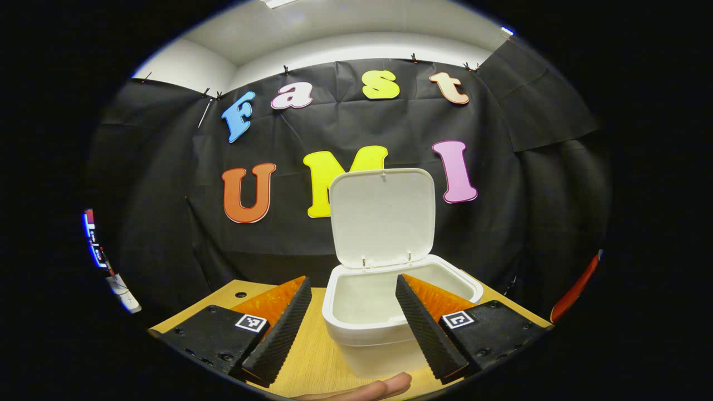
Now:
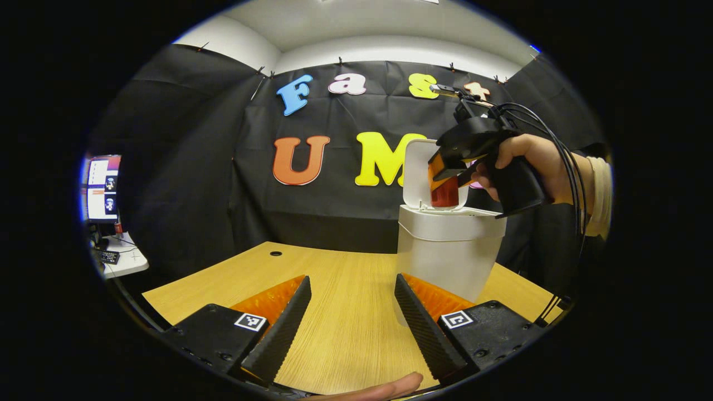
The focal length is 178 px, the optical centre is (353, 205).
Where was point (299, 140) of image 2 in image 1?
[245, 170]
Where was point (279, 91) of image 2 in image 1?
[224, 114]
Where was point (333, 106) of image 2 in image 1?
[277, 125]
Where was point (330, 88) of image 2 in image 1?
[272, 104]
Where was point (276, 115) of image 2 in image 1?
[222, 143]
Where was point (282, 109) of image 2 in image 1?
[227, 135]
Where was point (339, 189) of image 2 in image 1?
[292, 223]
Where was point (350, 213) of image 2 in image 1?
[308, 249]
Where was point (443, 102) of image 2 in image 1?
[405, 101]
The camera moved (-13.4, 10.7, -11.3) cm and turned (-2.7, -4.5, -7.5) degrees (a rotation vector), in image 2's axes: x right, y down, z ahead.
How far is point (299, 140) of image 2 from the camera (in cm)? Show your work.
In image 1: (245, 170)
Lens distortion: too large to triangulate
Estimated depth ≈ 84.3 cm
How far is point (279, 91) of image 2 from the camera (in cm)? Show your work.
In image 1: (224, 114)
Lens distortion: too large to triangulate
Estimated depth ≈ 82.6 cm
